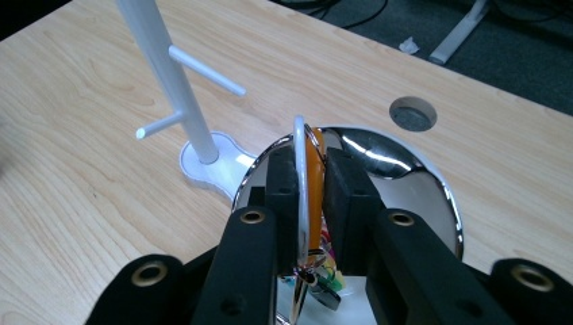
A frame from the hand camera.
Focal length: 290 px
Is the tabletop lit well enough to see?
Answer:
Yes, the tabletop is lit well enough to see clearly.
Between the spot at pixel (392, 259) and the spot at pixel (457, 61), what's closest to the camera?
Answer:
spot at pixel (392, 259)
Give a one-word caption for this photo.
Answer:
Gripping
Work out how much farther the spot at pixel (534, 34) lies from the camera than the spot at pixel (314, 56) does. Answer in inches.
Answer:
35.4
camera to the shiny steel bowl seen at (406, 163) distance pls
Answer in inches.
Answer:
6.1
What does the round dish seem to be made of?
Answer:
It seems to be made of shiny metal.
